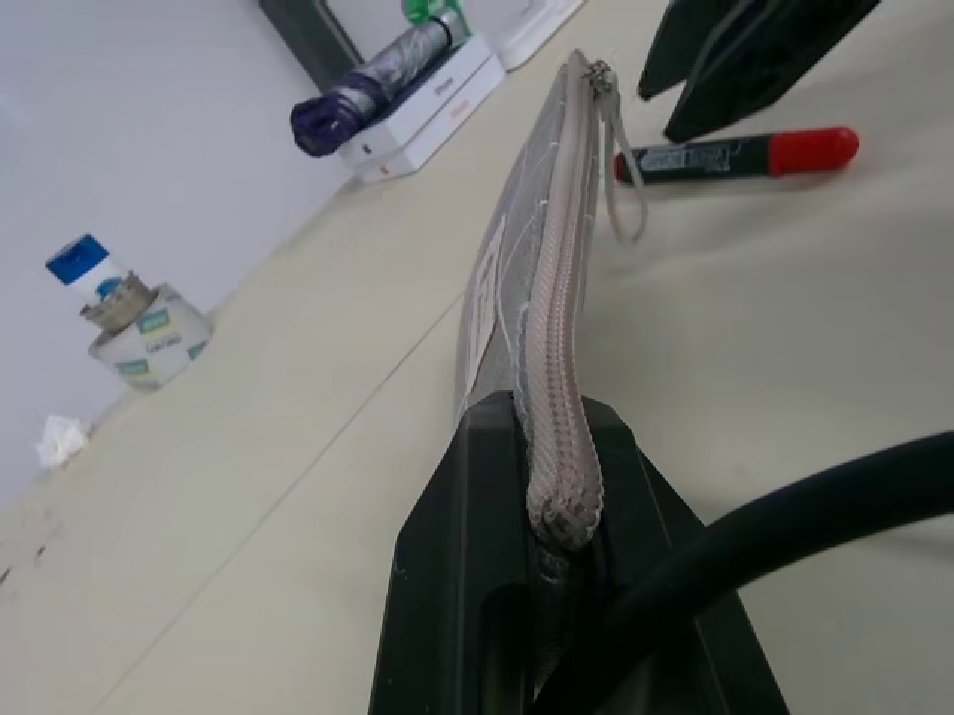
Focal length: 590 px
The red marker — real length (metres)? Just the number.
0.101
I'm curious how wide the red marker is. Report lengths in metres. Just the number.
0.018
